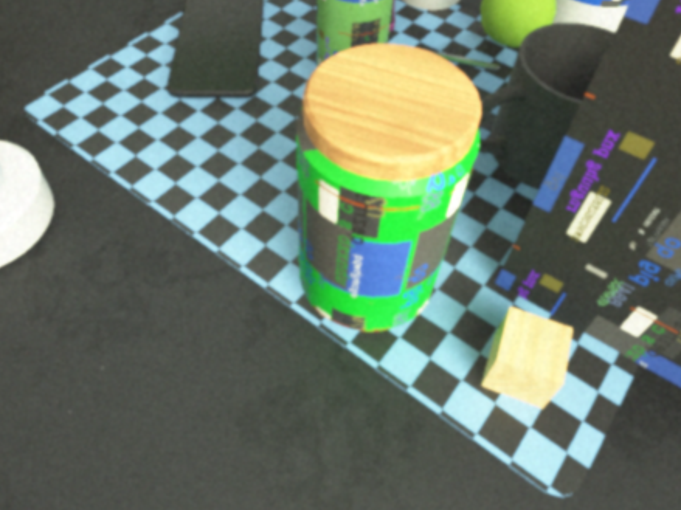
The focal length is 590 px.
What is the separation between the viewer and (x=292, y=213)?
41.7cm

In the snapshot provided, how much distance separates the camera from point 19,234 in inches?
14.75

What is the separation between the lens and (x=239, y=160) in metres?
0.44

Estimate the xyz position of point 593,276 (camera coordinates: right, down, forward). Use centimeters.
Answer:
(14.1, 1.2, 33.5)

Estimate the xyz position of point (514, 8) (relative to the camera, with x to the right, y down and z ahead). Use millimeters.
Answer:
(148, -211, 494)

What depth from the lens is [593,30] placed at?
1.380 ft

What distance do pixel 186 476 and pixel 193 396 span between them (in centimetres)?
4.4

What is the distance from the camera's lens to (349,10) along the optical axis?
41.8 centimetres

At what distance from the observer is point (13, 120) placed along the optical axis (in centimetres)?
46.0

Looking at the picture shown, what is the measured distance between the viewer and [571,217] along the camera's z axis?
314 millimetres

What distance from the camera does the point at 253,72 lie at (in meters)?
0.49
